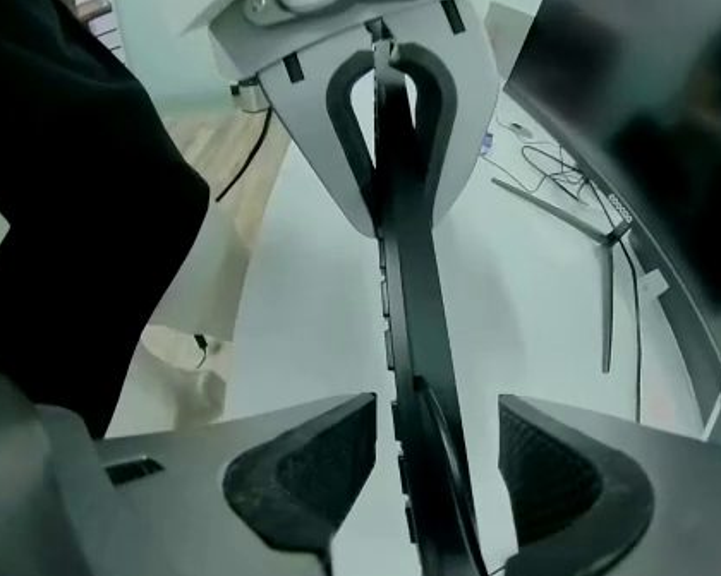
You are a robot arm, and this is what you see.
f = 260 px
[INFO] range to the surface at (387, 496): 18.0 cm
[INFO] nearer item, the surface at (369, 60) vs the surface at (452, 268): the surface at (369, 60)
[INFO] depth at the surface at (548, 91): 25.7 cm
[INFO] depth at the surface at (447, 84): 8.8 cm
[INFO] depth at the surface at (277, 86): 9.1 cm
[INFO] the surface at (258, 244) depth estimate: 28.5 cm
